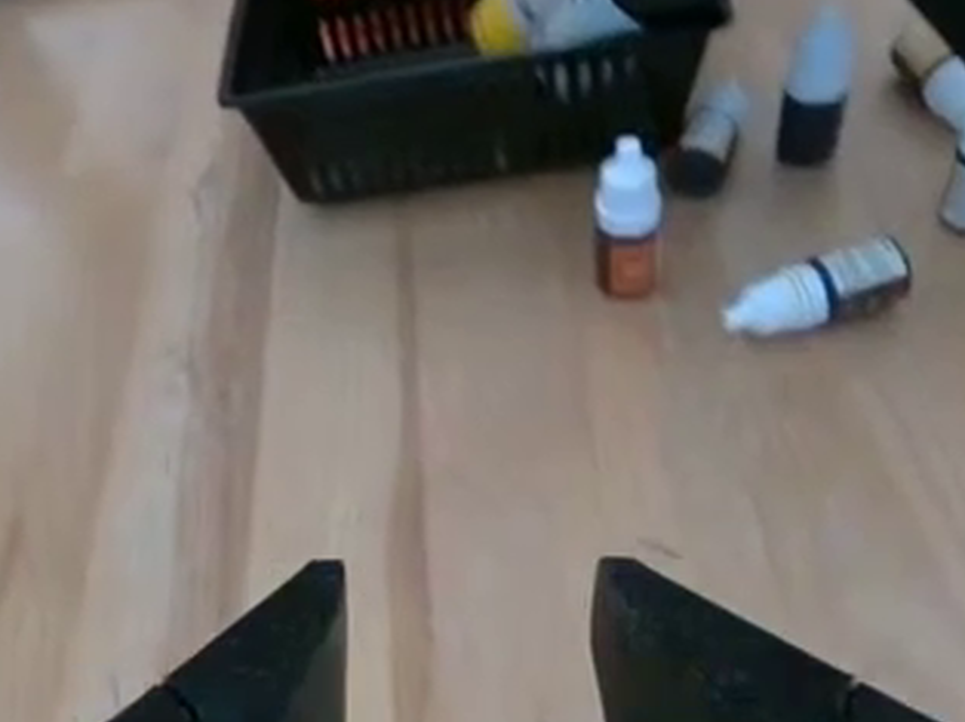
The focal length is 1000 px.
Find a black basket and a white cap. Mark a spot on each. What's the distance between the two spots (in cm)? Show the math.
Black basket: at (382, 112), depth ≈ 31.6 cm
White cap: at (628, 176), depth ≈ 27.3 cm
Gap in the image plane ≈ 7.4 cm
Depth gap = 31.6 - 27.3 = 4.3 cm
Straight-line distance = √(gap in the image plane² + depth gap²) = √(7.4² + 4.3²) = 8.6 cm
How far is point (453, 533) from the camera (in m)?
0.262
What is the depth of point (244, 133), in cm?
40.2
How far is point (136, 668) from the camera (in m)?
0.255
